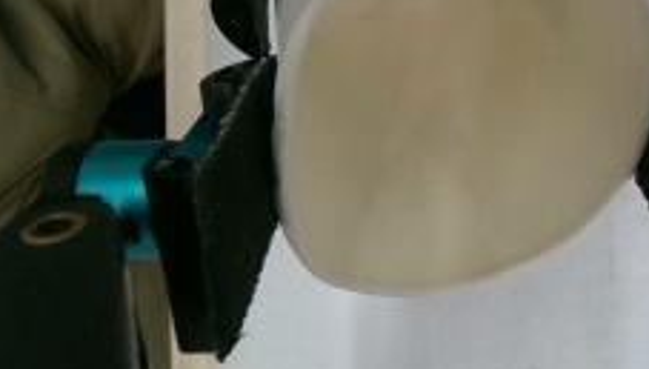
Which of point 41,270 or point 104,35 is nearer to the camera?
point 41,270

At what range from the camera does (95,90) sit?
1.133ft

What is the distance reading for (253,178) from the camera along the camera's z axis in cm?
8.8

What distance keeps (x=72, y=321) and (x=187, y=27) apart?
17.9cm

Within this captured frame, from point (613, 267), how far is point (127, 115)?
0.904 feet

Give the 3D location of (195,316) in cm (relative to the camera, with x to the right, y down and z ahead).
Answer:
(-1.5, 1.6, 8.0)

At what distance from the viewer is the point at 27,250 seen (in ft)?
0.226

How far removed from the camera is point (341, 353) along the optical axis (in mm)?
221

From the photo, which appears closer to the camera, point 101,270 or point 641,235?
point 101,270

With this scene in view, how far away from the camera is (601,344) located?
0.216 metres

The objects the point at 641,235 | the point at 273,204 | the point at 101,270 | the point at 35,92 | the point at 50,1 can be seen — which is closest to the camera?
the point at 101,270

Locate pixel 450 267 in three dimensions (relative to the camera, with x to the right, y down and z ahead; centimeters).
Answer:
(2.2, 1.4, 10.7)

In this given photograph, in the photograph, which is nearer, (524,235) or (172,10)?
(524,235)

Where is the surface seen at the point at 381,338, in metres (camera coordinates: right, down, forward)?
(0.021, 0.053, 0.220)

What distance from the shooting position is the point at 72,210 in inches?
2.93

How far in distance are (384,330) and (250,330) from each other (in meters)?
0.046

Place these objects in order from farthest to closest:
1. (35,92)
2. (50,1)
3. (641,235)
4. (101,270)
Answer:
(50,1) > (35,92) > (641,235) > (101,270)

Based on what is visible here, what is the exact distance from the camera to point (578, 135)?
100 millimetres

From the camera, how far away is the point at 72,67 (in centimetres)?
32.8

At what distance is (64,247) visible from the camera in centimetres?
6.9

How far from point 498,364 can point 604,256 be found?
0.054m

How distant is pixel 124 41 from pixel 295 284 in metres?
0.201

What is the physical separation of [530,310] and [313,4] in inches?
6.82
